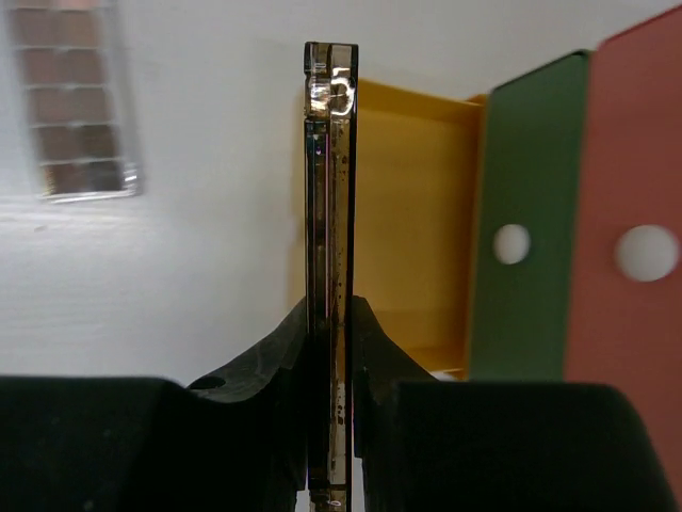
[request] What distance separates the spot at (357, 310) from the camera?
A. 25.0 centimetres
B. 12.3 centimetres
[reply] B
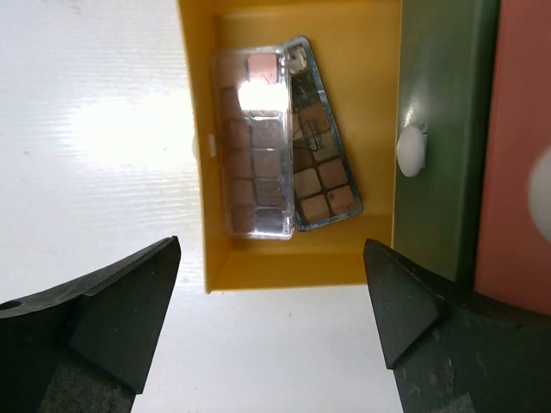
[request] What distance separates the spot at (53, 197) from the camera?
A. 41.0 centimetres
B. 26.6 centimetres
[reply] B
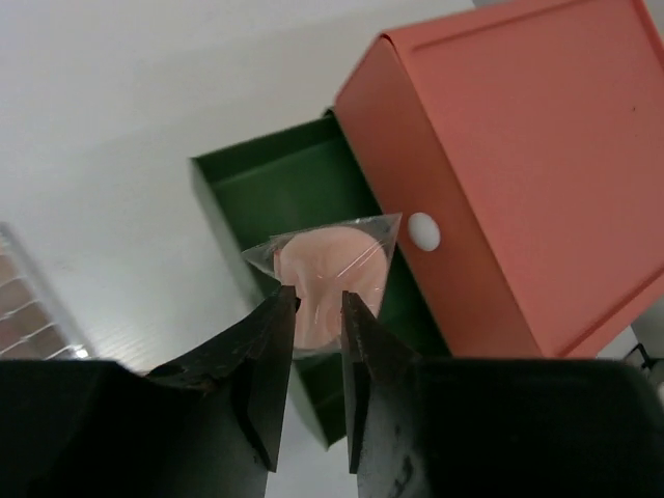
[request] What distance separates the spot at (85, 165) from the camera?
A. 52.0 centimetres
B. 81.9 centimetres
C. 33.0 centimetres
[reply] C
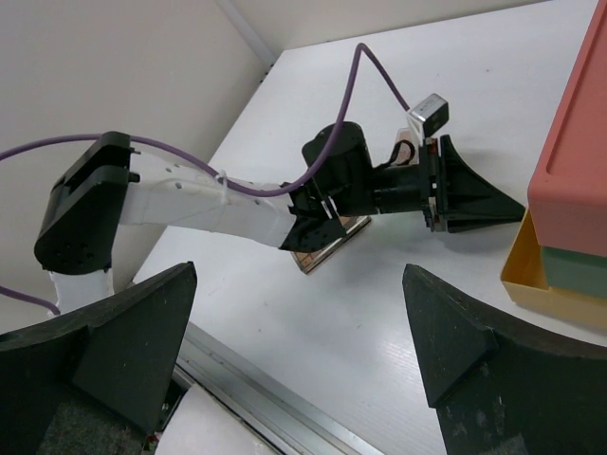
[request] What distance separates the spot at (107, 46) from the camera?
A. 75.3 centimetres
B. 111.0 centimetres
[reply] A
